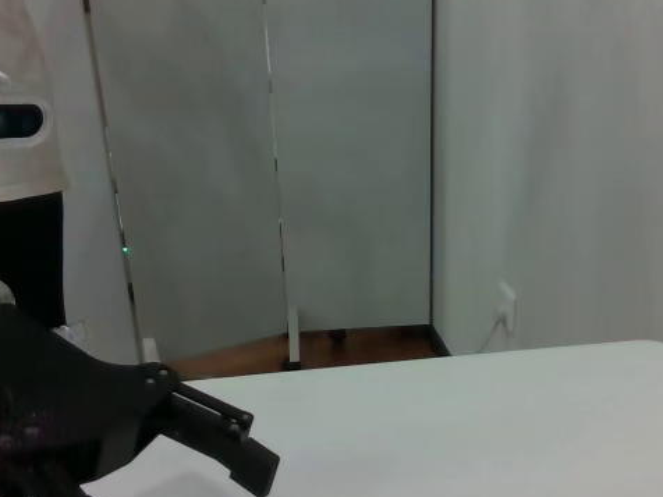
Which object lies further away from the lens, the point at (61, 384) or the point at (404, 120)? The point at (404, 120)
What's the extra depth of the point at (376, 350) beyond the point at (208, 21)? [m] Approximately 0.30 m
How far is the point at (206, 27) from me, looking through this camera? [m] Approximately 1.68 m
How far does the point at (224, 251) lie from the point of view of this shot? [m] Approximately 1.90 m
